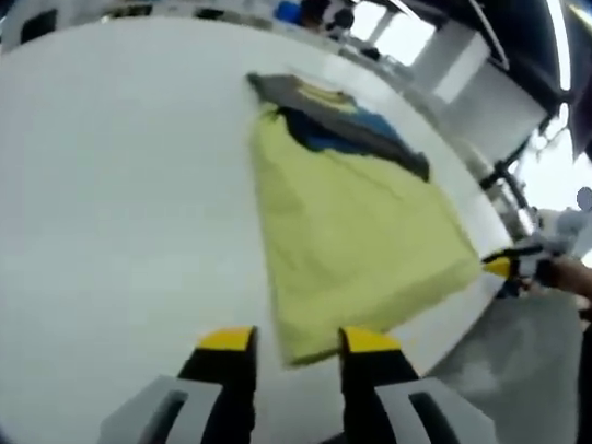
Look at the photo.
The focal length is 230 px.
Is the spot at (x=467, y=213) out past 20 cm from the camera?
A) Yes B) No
A

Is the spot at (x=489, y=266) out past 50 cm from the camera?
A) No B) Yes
A

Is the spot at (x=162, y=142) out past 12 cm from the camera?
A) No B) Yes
B

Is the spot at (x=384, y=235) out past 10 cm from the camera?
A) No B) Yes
B

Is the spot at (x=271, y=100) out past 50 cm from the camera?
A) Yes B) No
B

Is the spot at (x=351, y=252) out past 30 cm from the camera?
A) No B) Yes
A

